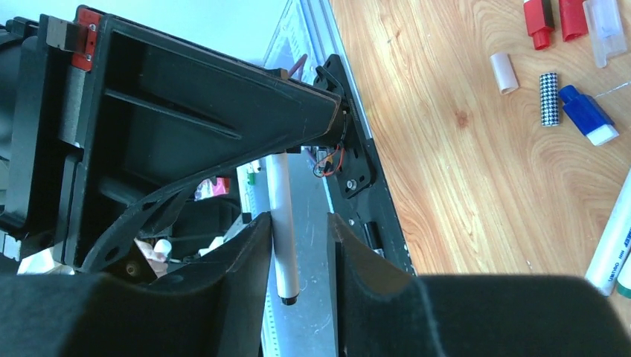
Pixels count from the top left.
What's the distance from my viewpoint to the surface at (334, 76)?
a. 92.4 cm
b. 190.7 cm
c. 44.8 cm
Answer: c. 44.8 cm
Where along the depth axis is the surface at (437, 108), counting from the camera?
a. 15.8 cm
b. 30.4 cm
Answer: b. 30.4 cm
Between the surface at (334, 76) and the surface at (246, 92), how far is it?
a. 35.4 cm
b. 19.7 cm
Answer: a. 35.4 cm
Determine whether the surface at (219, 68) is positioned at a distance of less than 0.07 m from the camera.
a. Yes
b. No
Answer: b. No
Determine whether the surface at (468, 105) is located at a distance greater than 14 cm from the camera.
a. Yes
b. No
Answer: a. Yes
